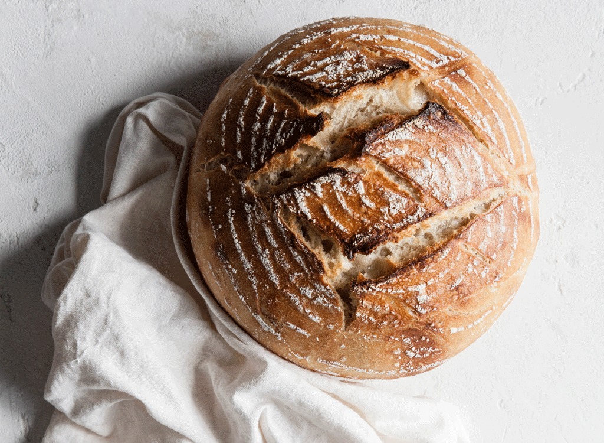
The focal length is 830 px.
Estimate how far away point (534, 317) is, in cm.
66.7
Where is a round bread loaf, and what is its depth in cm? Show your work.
Pixel: (363, 197)
Opposite edges: (327, 20), (397, 376)
Size in the image = sqrt((397 - 327)^2 + (376 - 20)^2) = 363 px
Physical size: about 23.0 cm
Distance from the camera = focal length * physical size / size in the image = 830 * 23.0 / 363 = 52.6 cm
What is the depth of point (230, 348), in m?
0.605
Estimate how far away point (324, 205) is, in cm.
51.4
